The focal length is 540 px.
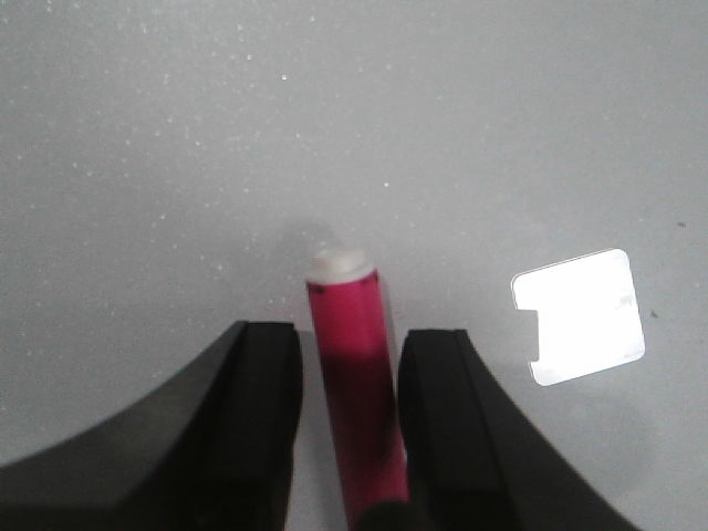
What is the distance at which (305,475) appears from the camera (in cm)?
13.0

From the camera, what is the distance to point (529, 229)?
0.125m

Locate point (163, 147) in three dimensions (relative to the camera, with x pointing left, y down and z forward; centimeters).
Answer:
(4.2, -2.0, 11.8)

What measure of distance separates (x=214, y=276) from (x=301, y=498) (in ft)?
0.189

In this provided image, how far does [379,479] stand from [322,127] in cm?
7.6

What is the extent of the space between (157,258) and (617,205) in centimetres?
10.5

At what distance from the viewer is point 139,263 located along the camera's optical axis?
12.1 cm

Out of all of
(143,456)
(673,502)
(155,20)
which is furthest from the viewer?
(673,502)

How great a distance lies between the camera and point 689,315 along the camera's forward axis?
0.425 feet

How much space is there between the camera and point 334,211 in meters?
0.122

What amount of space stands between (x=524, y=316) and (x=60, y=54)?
4.61 inches

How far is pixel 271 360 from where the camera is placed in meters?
0.101

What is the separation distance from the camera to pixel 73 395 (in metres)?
0.125

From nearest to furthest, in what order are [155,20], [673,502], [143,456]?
[143,456] < [155,20] < [673,502]

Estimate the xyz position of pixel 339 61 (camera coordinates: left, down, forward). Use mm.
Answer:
(3, -39, 118)

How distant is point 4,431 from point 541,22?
151 mm

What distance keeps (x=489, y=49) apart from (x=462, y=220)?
0.124ft

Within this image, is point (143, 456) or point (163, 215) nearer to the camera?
point (143, 456)

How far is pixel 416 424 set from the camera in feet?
0.308

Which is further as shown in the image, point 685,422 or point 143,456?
point 685,422

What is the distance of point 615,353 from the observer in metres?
0.129

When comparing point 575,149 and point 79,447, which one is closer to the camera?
point 79,447

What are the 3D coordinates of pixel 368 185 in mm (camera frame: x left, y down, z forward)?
(-3, -12, 121)
